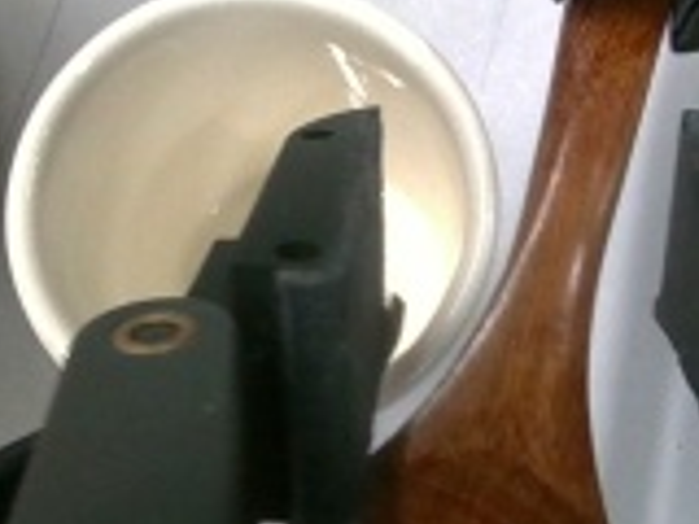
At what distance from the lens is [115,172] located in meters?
0.14

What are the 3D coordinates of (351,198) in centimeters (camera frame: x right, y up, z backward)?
(0.0, 0.6, -9.2)

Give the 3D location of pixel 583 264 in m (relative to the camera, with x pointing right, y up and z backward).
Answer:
(0.022, 0.000, -0.089)

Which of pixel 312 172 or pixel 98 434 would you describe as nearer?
pixel 98 434

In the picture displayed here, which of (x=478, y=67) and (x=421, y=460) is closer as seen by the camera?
(x=421, y=460)

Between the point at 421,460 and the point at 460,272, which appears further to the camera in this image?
the point at 460,272

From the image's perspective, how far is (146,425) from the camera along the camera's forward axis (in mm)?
67

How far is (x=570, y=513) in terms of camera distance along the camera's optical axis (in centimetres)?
8.1

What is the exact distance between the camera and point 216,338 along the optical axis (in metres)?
0.08

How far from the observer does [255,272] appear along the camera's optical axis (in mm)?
80

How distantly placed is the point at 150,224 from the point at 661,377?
0.334 ft

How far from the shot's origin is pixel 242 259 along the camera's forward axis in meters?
0.08

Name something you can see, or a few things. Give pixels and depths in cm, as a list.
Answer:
- brown wooden spoon [522, 478]: 8.2 cm
- small white cup [190, 124]: 14.8 cm

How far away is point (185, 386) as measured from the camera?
71 mm

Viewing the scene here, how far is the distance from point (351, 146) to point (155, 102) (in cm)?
5.0

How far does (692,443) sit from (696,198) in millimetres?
97

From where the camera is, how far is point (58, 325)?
0.12 meters

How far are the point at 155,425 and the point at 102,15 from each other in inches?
6.32
